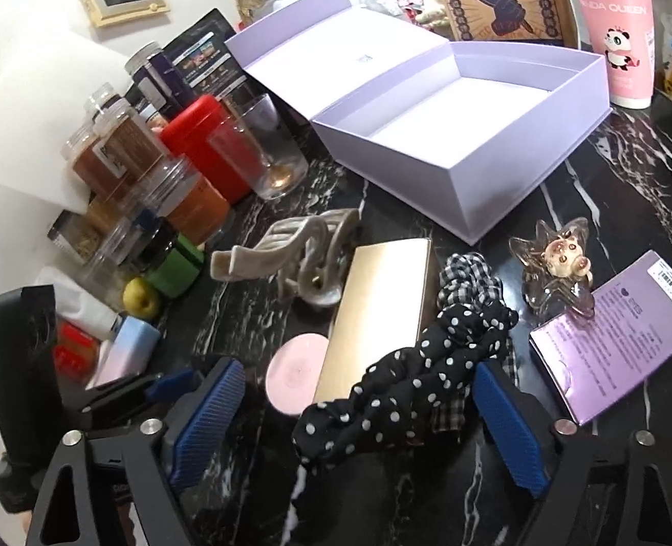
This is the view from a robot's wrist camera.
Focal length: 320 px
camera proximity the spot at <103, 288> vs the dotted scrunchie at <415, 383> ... the dotted scrunchie at <415, 383>
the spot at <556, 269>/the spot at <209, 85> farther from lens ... the spot at <209, 85>
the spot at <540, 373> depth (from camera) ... 11.9 centimetres
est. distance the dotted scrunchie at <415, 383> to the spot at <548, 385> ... 7.2 centimetres
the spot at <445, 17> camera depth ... 38.5 centimetres
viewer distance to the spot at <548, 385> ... 11.4 centimetres
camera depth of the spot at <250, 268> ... 16.7 centimetres
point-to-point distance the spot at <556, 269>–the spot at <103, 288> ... 49.7 centimetres
